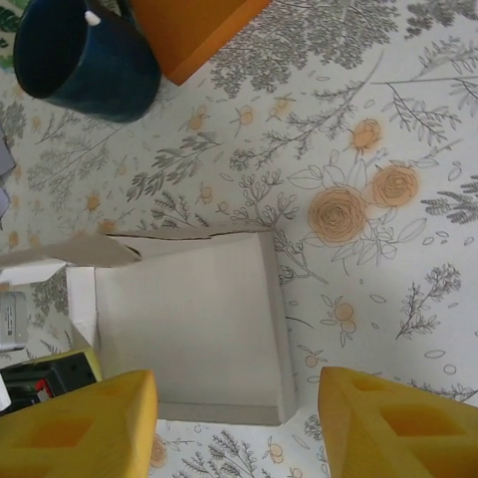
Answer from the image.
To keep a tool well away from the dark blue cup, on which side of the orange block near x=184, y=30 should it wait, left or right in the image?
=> Right.
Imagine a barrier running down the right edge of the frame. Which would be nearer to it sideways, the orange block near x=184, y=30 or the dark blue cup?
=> The orange block.
